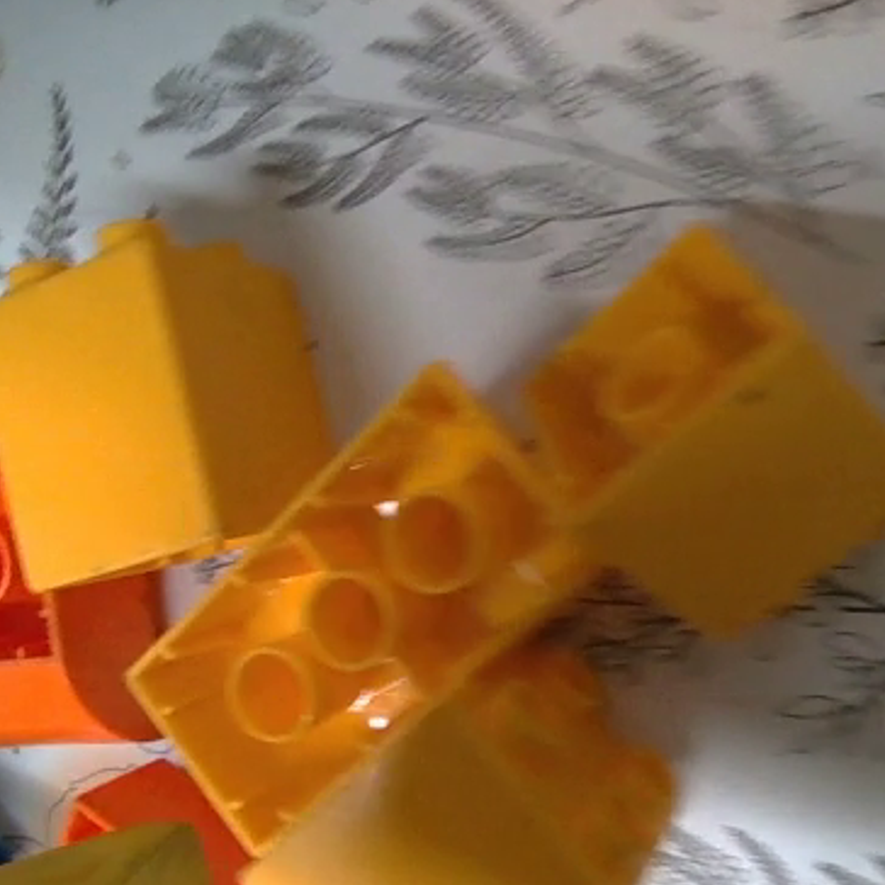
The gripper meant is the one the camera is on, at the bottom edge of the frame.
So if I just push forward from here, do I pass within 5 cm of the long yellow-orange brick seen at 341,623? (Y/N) Y
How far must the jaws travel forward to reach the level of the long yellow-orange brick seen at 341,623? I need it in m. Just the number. 0.035
